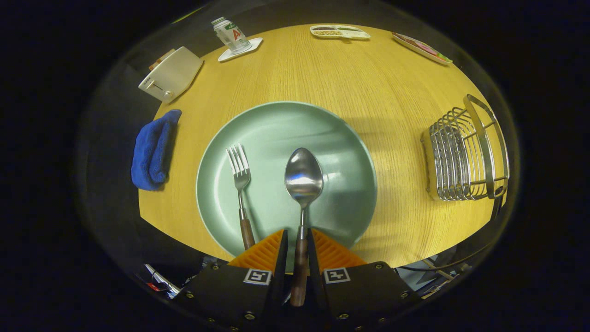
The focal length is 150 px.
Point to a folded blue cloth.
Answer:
(154,150)

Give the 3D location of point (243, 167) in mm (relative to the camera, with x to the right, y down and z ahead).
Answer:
(-67, -6, 175)

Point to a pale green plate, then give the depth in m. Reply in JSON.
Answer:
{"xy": [331, 138], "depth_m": 0.151}

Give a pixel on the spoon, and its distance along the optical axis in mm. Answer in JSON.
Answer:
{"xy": [303, 177], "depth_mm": 151}

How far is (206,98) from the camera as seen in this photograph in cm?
23.4

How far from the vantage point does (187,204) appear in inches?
7.72

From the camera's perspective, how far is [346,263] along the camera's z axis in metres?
0.08

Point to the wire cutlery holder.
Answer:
[465, 156]

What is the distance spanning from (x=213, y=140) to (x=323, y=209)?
6.48 inches

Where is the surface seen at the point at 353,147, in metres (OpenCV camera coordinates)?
(0.053, -0.027, 0.137)

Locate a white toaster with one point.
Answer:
(170, 73)

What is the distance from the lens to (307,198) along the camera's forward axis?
0.15 meters

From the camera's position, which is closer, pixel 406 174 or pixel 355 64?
pixel 406 174

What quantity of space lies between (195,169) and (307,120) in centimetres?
19.1

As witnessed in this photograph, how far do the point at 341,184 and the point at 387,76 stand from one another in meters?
0.23

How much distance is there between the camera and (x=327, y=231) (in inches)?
5.58

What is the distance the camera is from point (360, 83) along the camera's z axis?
174mm

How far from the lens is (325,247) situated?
10.8cm

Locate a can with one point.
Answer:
(232, 34)

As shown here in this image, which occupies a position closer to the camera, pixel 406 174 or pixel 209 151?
pixel 406 174

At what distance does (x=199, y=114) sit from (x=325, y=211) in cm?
29.2

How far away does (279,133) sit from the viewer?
0.572ft

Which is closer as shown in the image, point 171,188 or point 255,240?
point 255,240
